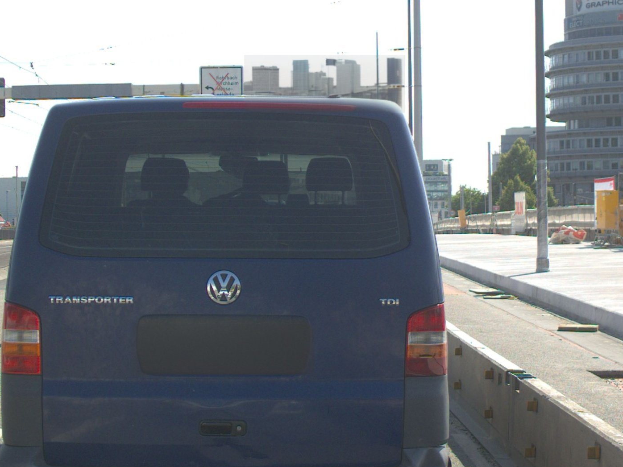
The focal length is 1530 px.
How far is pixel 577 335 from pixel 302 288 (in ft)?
42.9

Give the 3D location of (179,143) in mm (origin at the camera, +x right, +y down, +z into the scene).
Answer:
(-503, -339, 5793)

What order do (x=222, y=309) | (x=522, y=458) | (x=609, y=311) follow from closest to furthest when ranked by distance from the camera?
(x=222, y=309) < (x=522, y=458) < (x=609, y=311)

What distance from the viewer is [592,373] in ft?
45.2

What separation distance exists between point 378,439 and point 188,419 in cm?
72

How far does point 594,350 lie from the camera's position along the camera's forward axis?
16376mm

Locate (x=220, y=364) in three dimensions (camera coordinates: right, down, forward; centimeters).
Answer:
(-34, 49, 572)

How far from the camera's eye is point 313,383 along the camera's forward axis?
579cm

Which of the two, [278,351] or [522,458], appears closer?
[278,351]

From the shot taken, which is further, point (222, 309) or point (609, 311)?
point (609, 311)

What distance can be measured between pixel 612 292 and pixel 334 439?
17037 millimetres

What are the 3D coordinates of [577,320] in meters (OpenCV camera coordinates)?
(3.60, 1.18, 20.75)

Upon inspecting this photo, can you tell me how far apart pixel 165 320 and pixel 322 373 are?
2.05 ft

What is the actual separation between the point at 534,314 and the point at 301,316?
16.3 m

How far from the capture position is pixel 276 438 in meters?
5.76

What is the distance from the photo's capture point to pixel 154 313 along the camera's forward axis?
5772 millimetres

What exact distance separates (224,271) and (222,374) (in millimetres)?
386

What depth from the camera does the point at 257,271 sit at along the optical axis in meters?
5.77

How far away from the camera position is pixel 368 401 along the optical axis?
5806mm

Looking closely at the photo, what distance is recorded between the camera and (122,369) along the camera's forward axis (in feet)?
19.1

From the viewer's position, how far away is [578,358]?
15.0 meters

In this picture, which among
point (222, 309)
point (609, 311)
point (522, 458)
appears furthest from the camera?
point (609, 311)
